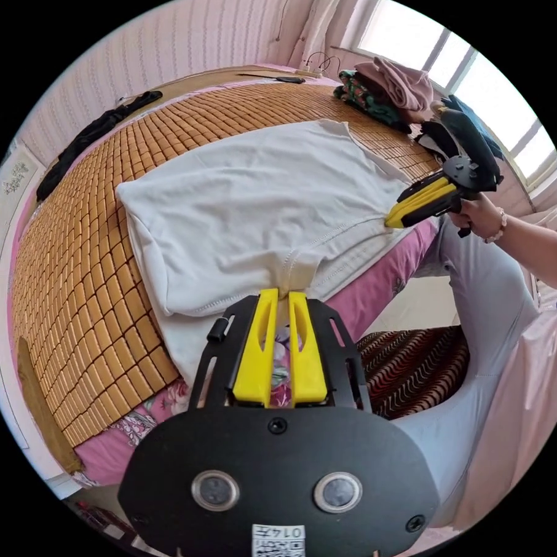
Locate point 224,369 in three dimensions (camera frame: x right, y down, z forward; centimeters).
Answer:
(-2.3, 3.9, 6.6)

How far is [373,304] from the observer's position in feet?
0.733

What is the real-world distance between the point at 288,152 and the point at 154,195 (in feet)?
0.835

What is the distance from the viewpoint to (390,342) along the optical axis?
1.630 ft

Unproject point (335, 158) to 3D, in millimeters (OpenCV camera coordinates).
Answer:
(114, -249, 297)

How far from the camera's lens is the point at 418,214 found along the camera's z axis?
0.608 ft

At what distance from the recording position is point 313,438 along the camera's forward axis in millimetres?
38

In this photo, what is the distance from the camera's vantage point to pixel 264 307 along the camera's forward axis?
0.104 m

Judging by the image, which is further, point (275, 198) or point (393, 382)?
point (393, 382)

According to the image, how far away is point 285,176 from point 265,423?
30.4cm

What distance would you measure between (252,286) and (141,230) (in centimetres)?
19.3

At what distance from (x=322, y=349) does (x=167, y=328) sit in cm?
17.6

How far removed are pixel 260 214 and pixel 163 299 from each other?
0.166 metres

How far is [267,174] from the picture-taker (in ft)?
0.844

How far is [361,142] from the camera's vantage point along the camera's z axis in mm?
358

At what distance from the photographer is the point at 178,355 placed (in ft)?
0.519

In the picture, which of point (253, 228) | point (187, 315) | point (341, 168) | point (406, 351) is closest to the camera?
point (187, 315)

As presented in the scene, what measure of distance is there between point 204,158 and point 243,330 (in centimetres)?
33.4

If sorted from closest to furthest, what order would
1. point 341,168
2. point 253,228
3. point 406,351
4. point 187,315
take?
1. point 187,315
2. point 253,228
3. point 341,168
4. point 406,351

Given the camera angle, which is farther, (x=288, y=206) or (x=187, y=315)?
(x=288, y=206)

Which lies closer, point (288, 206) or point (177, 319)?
point (177, 319)

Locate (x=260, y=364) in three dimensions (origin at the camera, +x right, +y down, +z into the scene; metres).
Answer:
(-0.008, 0.037, 0.069)

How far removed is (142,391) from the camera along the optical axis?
0.145m
